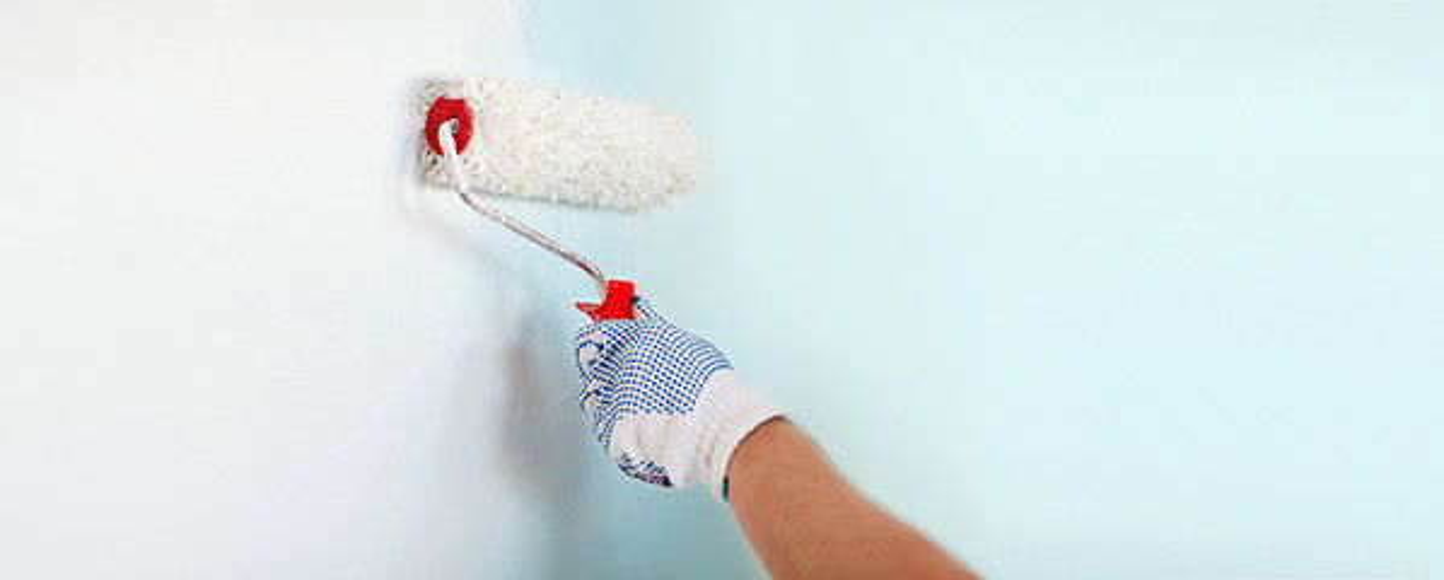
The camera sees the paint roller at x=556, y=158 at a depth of 35.5 in.
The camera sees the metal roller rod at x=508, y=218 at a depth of 34.8 in.
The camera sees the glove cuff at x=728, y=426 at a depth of 33.2 in.
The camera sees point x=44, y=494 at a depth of 29.1 in.
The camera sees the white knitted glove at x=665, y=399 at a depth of 33.8 in.
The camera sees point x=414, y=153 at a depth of 34.9 in.
